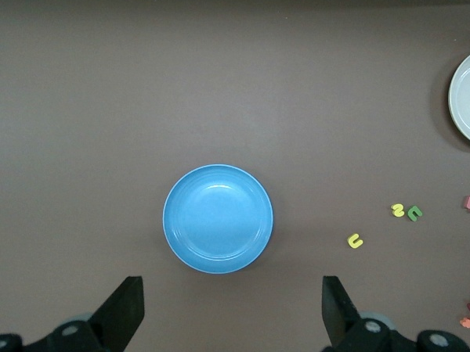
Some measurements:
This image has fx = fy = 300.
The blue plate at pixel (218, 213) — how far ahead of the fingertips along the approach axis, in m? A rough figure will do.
0.39 metres
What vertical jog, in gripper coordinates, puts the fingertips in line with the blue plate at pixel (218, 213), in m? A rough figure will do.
0.06 metres down
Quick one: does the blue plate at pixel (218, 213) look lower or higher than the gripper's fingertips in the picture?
higher
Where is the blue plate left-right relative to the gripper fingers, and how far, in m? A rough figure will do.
0.05 metres to the left
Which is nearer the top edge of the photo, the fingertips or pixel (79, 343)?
the fingertips
